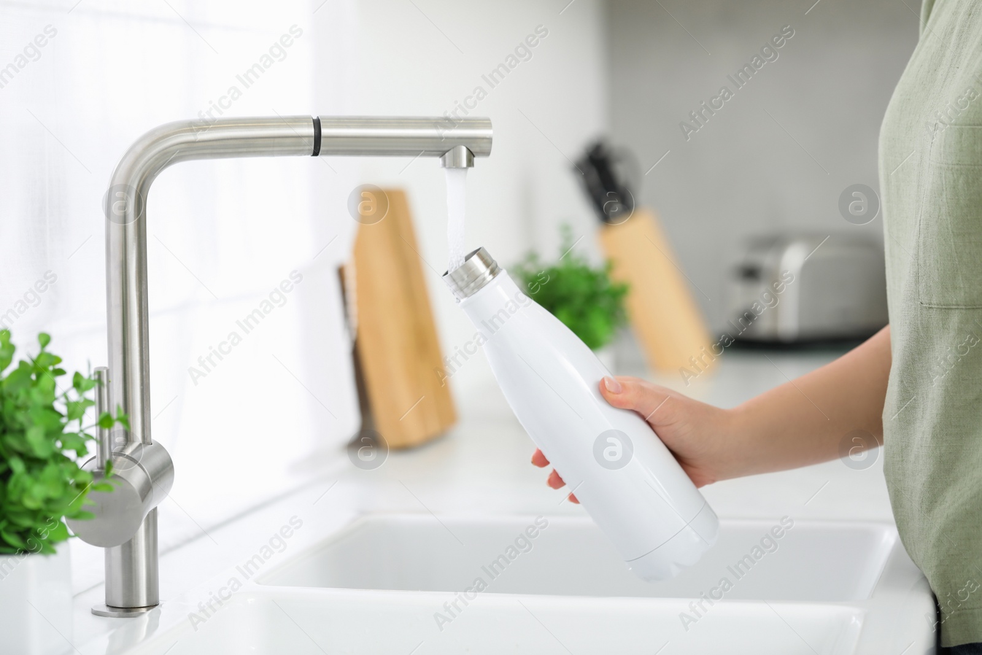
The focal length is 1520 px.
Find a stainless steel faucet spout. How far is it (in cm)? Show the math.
Pixel: (132, 296)
Edges: (97, 611), (309, 116)
Size in pixels = sqrt((309 - 97)^2 + (611 - 116)^2) = 538 px
True size ≈ 33.6 cm
Depth = focal length * true size / size in pixels = 1520 * 33.6 / 538 = 94.9 cm
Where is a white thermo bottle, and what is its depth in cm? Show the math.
Pixel: (585, 425)
Edges: (464, 263), (692, 564)
Size in pixels = sqrt((692 - 464)^2 + (564 - 263)^2) = 378 px
True size ≈ 23.5 cm
Depth = focal length * true size / size in pixels = 1520 * 23.5 / 378 = 94.5 cm
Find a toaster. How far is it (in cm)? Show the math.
Pixel: (808, 290)
Edges: (730, 299), (885, 280)
Size in pixels = sqrt((885 - 730)^2 + (299 - 280)^2) = 156 px
True size ≈ 27.6 cm
Depth = focal length * true size / size in pixels = 1520 * 27.6 / 156 = 268.9 cm
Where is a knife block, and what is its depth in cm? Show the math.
Pixel: (396, 333)
Edges: (384, 191), (410, 445)
Size in pixels = sqrt((410 - 384)^2 + (445 - 191)^2) = 255 px
True size ≈ 27.5 cm
Depth = focal length * true size / size in pixels = 1520 * 27.5 / 255 = 163.9 cm
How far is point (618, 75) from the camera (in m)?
2.99
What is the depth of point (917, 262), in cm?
97.9
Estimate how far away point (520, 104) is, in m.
2.32
